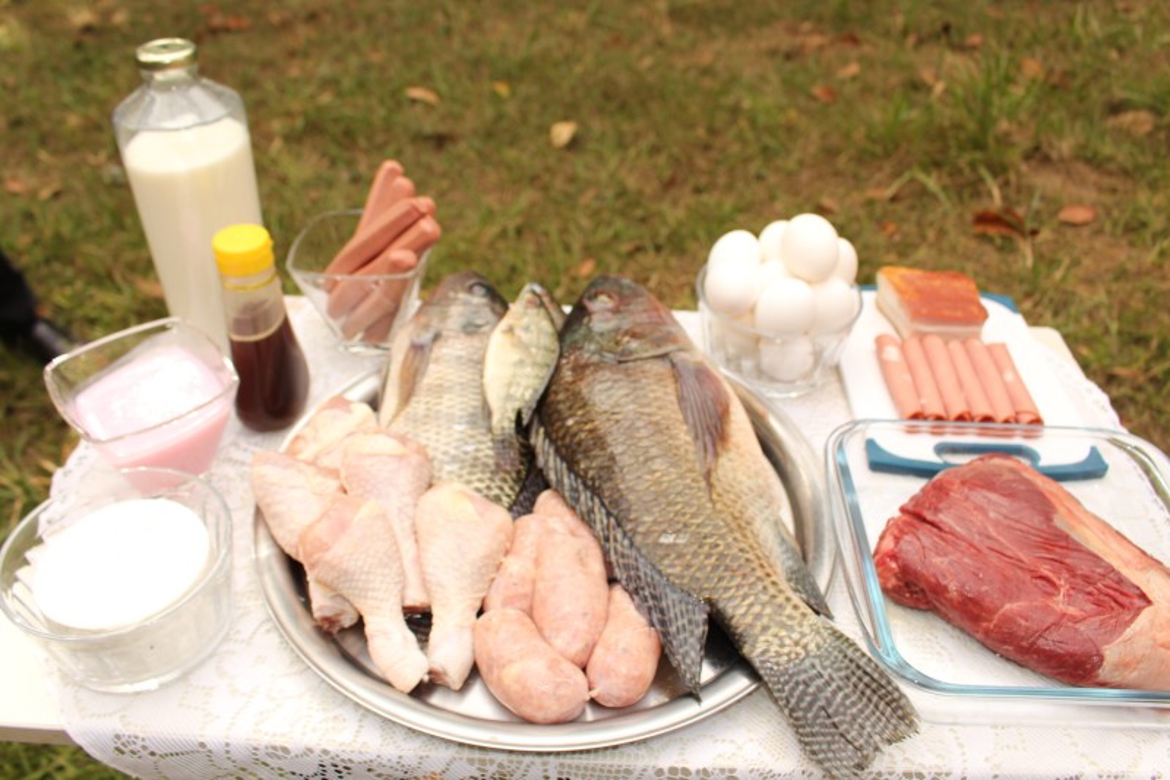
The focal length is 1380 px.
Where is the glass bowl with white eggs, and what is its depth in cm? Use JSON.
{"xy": [780, 303], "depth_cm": 102.4}
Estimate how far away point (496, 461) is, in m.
0.936
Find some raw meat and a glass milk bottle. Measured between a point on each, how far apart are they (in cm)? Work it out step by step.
Raw meat: at (458, 571), depth: about 85.5 cm
Glass milk bottle: at (187, 173), depth: about 103.8 cm
Gap in the image plane: about 35.3 cm
Depth gap = 103.8 - 85.5 = 18.3 cm
Straight-line distance = sqrt(gap in the image plane^2 + depth gap^2) = sqrt(35.3^2 + 18.3^2) = 39.8 cm
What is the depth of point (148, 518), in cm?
87.6
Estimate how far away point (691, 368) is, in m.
0.969
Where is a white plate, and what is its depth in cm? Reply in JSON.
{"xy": [993, 331], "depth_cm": 115.0}
